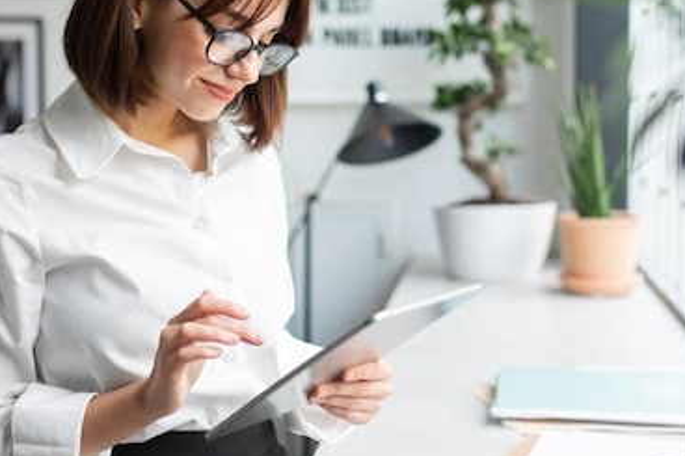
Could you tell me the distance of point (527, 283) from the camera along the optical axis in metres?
2.86

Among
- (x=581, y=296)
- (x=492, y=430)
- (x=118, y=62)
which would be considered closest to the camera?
(x=118, y=62)

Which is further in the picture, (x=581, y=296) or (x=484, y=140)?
(x=484, y=140)

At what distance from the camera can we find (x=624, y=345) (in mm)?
2141

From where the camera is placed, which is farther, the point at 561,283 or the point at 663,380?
the point at 561,283

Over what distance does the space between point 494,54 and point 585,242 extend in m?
0.65

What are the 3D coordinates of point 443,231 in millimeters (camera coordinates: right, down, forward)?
(260, 10, 2931)

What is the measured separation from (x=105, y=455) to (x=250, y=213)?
376 mm

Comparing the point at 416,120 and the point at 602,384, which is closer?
the point at 602,384

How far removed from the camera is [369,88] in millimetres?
2930

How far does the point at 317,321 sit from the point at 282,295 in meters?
2.12

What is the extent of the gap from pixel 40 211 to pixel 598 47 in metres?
2.22

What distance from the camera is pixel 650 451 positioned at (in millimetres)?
1453

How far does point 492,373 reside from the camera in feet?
6.41

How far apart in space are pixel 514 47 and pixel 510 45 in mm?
30

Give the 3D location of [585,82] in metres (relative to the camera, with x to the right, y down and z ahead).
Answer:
(0.69, -0.41, 3.21)

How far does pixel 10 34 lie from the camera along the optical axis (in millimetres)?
3587

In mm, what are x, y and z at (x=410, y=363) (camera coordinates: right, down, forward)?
(120, 240, 2028)

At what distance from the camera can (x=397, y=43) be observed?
3456 millimetres

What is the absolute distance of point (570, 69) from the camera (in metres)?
3.34

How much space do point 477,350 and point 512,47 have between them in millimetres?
1152

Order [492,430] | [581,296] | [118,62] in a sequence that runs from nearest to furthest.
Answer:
1. [118,62]
2. [492,430]
3. [581,296]

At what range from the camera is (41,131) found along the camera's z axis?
4.52 ft
